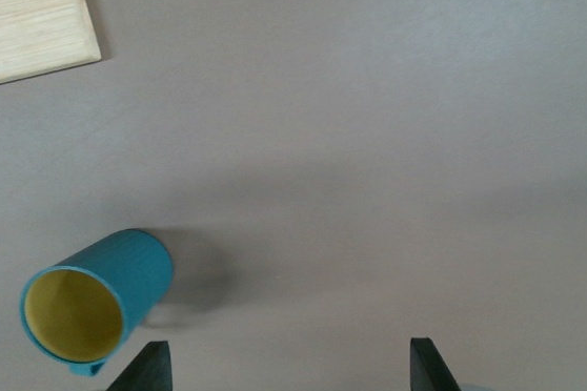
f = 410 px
Which way and how far, horizontally and vertically, to line the fingers up with the board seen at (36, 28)?
22.1 cm left / 17.9 cm up

Tell me whether the jaws would still fall short of the board once pushed 40 cm along their axis.
no

With 30 cm more along my pointing direction, would I still be short of the cup?
no

Quick one: is the cup leftward of the tool tip?
yes

